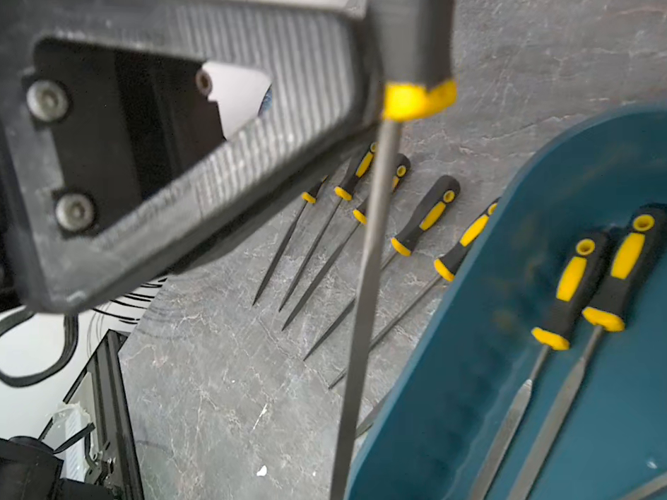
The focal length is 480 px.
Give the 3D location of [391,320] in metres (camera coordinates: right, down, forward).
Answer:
(0.040, 0.048, 0.345)

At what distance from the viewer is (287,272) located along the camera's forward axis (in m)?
0.46

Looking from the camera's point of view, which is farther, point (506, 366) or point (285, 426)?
point (285, 426)

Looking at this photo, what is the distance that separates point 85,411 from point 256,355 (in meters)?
0.36

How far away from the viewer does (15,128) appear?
9.0cm

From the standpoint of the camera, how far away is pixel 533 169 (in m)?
0.24

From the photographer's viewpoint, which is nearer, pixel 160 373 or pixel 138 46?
pixel 138 46

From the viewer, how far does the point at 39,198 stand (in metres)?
0.09

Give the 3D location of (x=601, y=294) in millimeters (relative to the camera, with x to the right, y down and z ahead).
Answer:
(129, 21, 244)

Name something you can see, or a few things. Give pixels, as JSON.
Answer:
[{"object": "thin blade", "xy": [362, 325]}]

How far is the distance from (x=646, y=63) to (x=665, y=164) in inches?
4.08

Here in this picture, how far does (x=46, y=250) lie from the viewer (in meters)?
0.09

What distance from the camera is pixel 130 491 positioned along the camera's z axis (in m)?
0.46

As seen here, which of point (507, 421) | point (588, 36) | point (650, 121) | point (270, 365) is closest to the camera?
point (650, 121)

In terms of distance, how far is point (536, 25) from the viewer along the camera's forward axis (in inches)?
15.30

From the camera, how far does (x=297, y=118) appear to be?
77 mm

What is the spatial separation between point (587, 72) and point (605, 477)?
0.782 ft

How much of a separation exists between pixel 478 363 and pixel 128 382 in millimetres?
486
